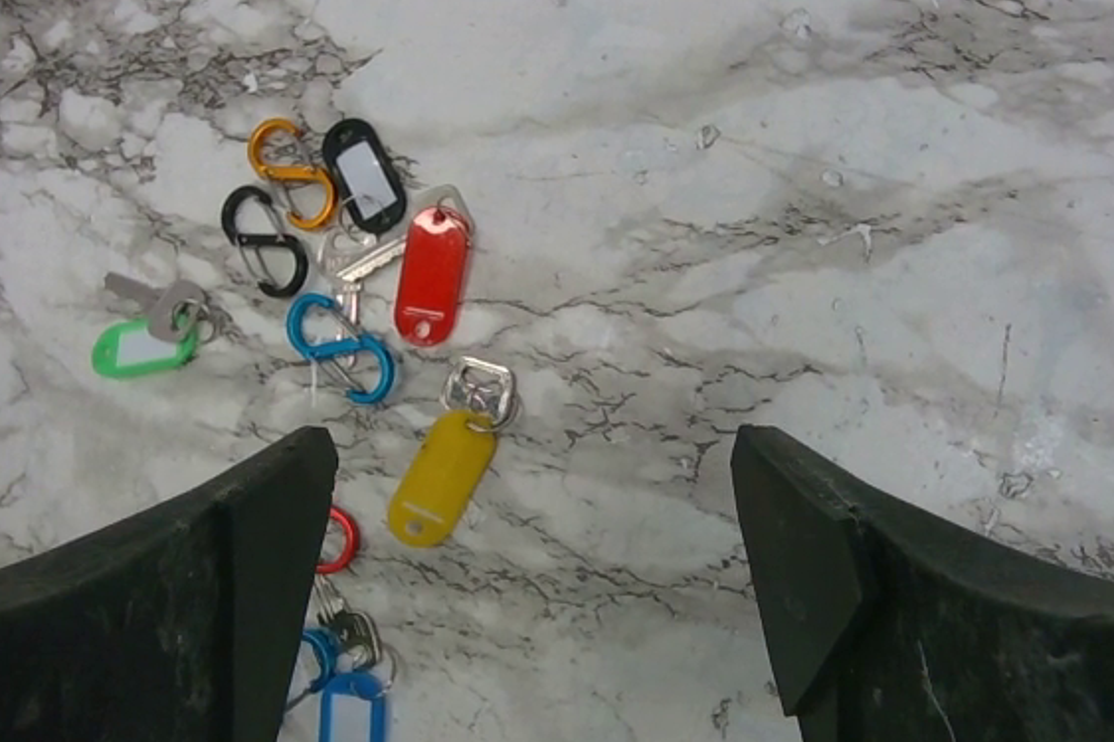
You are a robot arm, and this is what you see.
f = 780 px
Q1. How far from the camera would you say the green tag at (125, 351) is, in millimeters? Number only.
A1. 305

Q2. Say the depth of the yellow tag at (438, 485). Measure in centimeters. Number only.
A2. 25.3

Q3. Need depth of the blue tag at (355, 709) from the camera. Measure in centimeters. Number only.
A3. 25.7

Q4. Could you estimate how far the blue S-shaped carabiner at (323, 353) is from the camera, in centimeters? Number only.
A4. 27.7

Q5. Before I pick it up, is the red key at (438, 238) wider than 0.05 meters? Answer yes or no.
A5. no

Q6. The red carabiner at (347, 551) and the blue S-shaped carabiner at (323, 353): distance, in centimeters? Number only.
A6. 6.9

